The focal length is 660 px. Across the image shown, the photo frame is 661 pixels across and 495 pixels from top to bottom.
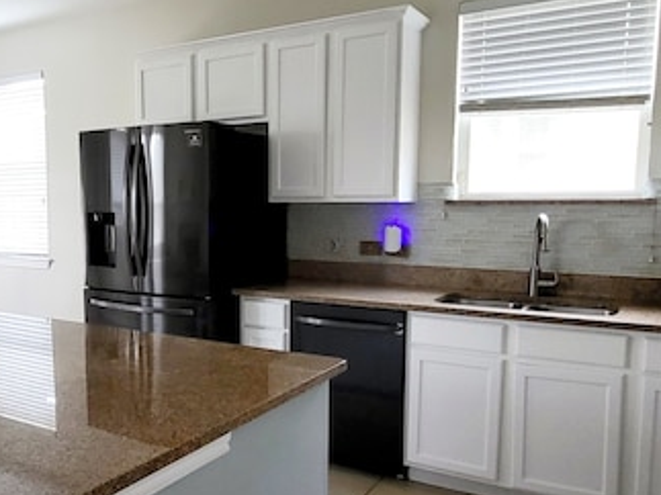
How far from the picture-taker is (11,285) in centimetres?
497

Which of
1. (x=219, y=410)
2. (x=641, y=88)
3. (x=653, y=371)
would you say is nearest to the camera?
(x=219, y=410)

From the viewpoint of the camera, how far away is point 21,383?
5.04 feet

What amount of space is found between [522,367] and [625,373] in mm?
365

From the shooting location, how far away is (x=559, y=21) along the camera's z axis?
332 cm

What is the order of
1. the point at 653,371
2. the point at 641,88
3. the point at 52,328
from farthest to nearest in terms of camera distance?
the point at 641,88 → the point at 653,371 → the point at 52,328

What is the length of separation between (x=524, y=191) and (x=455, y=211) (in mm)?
338

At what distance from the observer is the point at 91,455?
110 centimetres

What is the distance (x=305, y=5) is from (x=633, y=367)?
2.52 meters

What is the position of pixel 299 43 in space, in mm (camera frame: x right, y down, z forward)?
(-177, -1040, 3484)

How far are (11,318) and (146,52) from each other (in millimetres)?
2128

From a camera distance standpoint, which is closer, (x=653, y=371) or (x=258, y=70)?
(x=653, y=371)

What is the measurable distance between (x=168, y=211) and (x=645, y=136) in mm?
2271

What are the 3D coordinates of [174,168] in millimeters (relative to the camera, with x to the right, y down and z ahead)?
(-821, -408, 3396)

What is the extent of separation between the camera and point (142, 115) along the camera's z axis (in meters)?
3.95

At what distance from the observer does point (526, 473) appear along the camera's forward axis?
2.88 m

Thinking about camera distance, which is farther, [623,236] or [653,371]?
[623,236]

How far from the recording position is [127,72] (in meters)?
4.43

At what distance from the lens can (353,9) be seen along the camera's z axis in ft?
12.2

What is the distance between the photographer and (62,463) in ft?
3.48

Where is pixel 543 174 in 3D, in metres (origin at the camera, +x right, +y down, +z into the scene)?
(1.01, -0.34, 3.44)

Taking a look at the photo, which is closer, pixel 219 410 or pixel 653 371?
pixel 219 410

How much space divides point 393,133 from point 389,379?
118 cm
